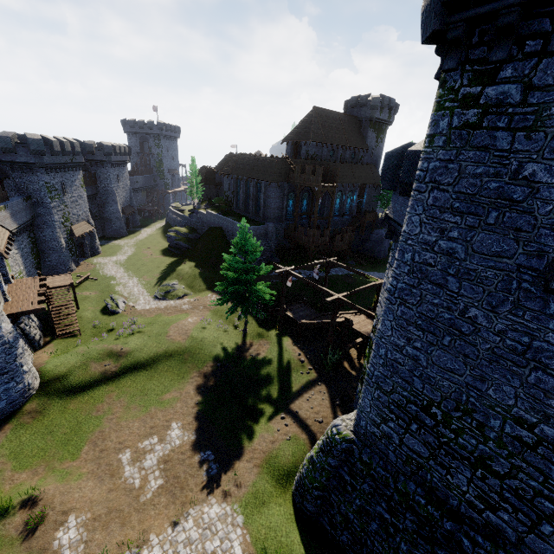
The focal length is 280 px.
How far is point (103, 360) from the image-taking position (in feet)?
72.4

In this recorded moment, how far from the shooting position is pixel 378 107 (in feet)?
165

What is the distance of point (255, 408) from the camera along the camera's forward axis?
19.9 meters

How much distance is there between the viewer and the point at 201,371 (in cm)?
2256

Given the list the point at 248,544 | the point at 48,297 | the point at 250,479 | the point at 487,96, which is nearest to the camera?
the point at 487,96

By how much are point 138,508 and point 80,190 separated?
44282 mm

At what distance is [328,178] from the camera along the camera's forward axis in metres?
37.7

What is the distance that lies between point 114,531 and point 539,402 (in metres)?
17.2

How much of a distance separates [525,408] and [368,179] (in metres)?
50.8

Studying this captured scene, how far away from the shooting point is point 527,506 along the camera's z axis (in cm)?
730

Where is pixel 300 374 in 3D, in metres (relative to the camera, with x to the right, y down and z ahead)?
(1.91, 7.82, 22.25)

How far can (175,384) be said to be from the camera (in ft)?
70.6

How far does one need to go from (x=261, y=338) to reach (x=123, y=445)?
13.2 meters

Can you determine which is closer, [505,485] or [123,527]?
[505,485]

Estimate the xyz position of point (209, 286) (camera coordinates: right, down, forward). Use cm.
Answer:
(-909, 122, 3706)

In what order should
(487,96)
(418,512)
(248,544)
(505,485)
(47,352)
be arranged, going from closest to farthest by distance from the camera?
1. (487,96)
2. (505,485)
3. (418,512)
4. (248,544)
5. (47,352)

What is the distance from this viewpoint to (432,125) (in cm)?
750

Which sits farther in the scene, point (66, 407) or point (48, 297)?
point (48, 297)

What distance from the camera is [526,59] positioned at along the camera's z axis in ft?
19.0

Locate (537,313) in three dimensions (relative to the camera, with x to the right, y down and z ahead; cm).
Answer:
(603, 85, 642)

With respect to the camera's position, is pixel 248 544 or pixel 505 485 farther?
pixel 248 544

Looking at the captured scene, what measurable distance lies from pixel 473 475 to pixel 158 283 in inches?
1462

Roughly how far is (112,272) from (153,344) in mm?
21599
